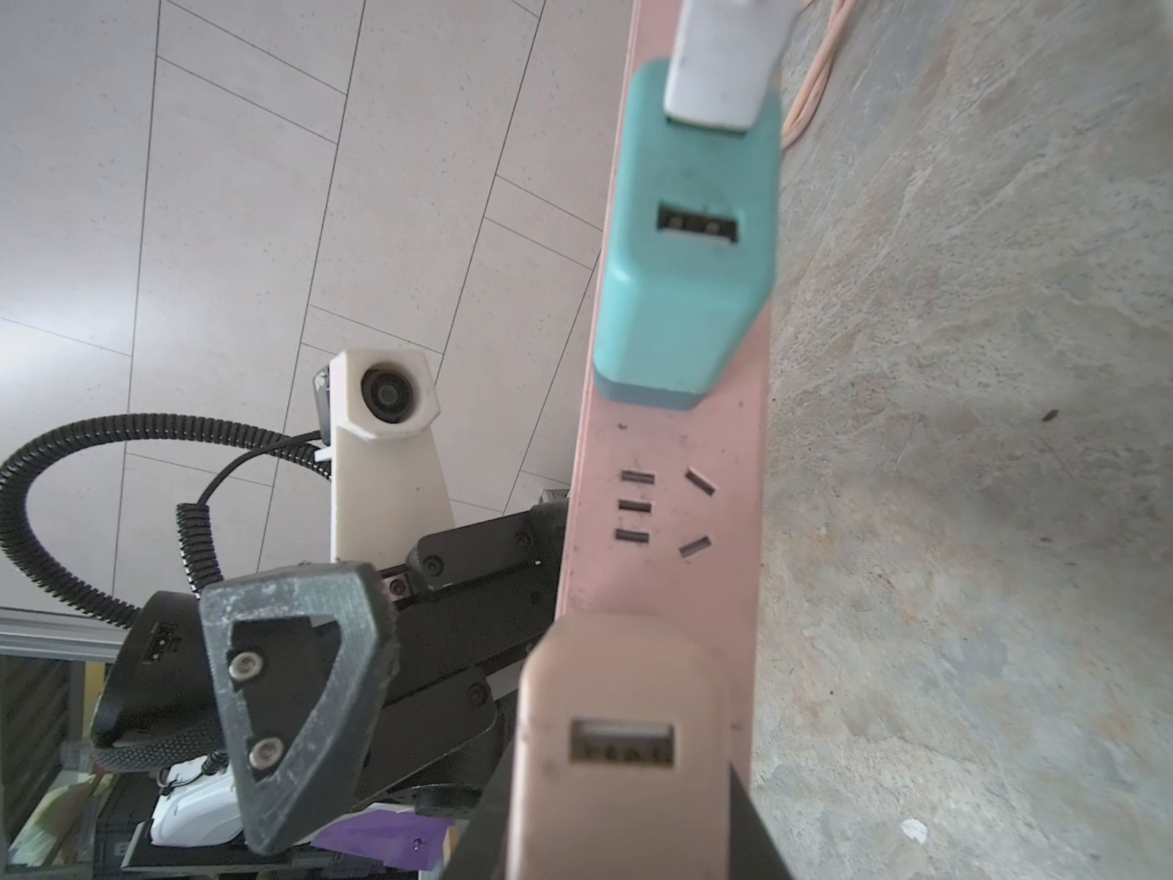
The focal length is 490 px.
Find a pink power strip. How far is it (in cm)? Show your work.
Pixel: (668, 471)
Opposite edges: (567, 535), (760, 545)
Span in pixels = sqrt((760 - 567)^2 + (545 - 535)^2) = 193 px
Physical span: about 4.0 cm
Distance = focal length * physical span / span in pixels = 490 * 4.0 / 193 = 10.2 cm
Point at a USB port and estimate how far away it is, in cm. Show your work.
Pixel: (683, 221)
Opposite edges: (658, 215), (737, 230)
Span in pixels = sqrt((737 - 658)^2 + (230 - 215)^2) = 80 px
Physical span: about 1.2 cm
Distance = focal length * physical span / span in pixels = 490 * 1.2 / 80 = 7.3 cm
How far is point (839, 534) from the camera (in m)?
0.23
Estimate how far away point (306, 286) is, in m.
0.48
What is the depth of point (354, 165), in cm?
45.1
